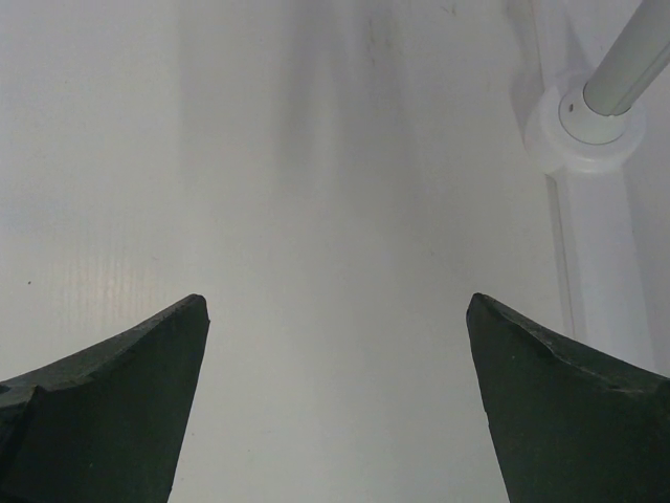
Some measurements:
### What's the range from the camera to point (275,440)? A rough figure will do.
249 millimetres

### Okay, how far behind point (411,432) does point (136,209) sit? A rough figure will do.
54 millimetres

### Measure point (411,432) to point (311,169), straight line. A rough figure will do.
164 millimetres

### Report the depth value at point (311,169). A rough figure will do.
284 millimetres

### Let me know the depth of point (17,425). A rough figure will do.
61 millimetres

